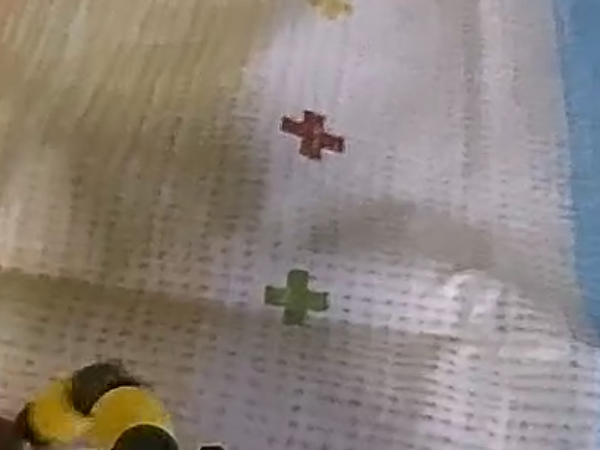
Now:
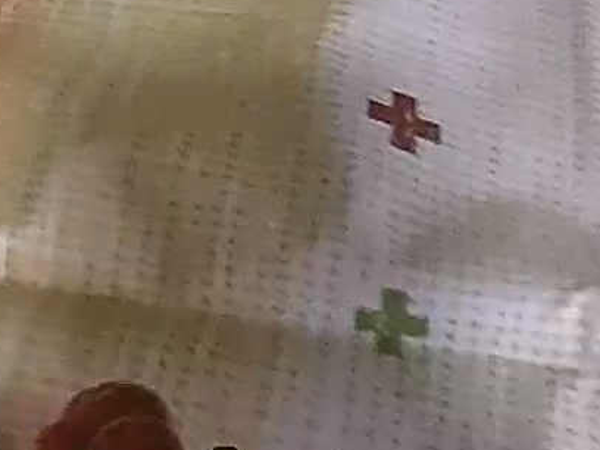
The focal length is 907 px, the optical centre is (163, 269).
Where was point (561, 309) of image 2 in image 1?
[441, 287]
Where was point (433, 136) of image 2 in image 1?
[337, 146]
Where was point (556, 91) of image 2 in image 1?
[448, 110]
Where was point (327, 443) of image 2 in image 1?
[241, 394]
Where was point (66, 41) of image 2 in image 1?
[27, 65]
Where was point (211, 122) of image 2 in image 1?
[148, 134]
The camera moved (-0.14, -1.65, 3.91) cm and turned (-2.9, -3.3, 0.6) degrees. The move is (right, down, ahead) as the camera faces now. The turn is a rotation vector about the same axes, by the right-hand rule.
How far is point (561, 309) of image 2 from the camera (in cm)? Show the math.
Match in image 1: (441, 287)
Lens distortion: too large to triangulate
Depth ≈ 19.1 cm
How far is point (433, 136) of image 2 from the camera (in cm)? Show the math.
Match in image 1: (337, 146)
Lens distortion: too large to triangulate
Depth ≈ 21.9 cm
